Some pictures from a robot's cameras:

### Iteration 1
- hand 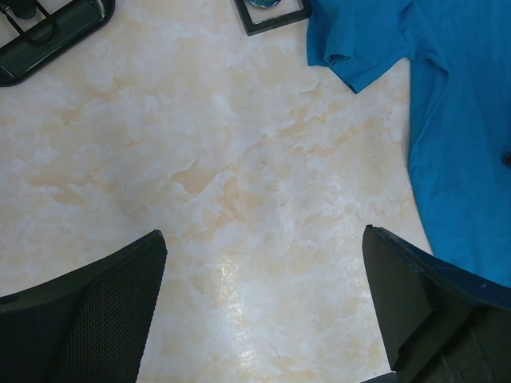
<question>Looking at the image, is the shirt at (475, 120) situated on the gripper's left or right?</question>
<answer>right</answer>

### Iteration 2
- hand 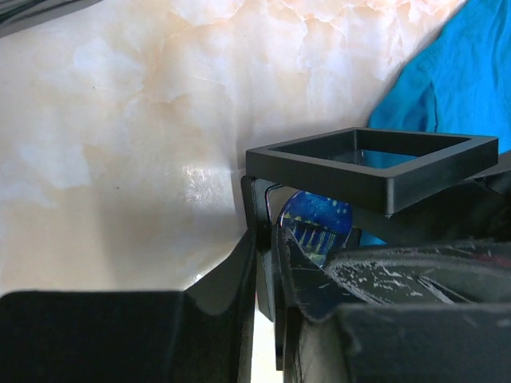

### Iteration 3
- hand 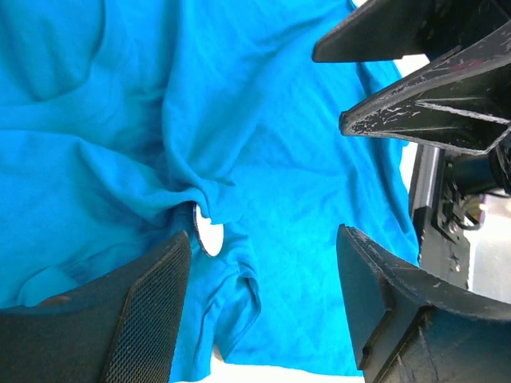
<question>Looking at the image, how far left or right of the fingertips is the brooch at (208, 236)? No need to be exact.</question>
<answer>0.04 m left</answer>
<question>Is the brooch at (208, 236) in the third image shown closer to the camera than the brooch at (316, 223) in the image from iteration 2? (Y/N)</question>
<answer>N</answer>
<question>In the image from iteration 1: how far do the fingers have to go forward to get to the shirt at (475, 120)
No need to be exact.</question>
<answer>0.23 m</answer>
